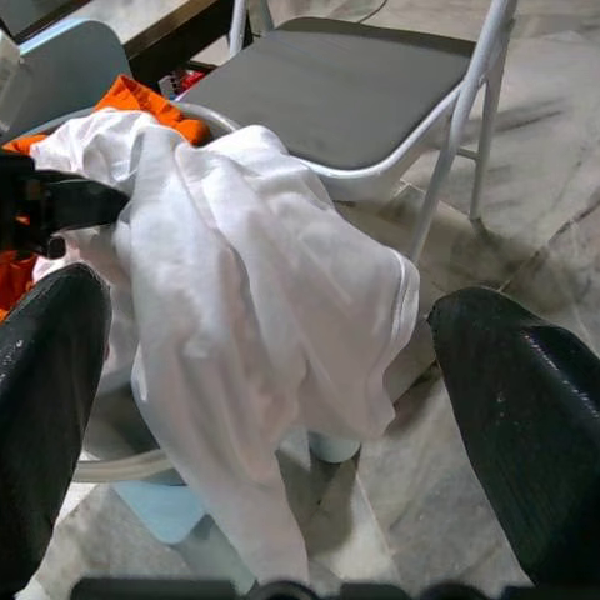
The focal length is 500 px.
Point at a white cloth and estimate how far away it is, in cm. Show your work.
Location: (268, 313)
Edge pixels: (134, 389), (354, 228)
Apparent size = √((354 − 134)² + (389 − 228)²) = 273 px
Physical size ≈ 18.0 cm
Depth = focal length × physical size ÷ apparent size = 500 × 18.0 ÷ 273 = 33.0 cm
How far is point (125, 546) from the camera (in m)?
0.82
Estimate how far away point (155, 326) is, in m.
0.29
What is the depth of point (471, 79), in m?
0.65
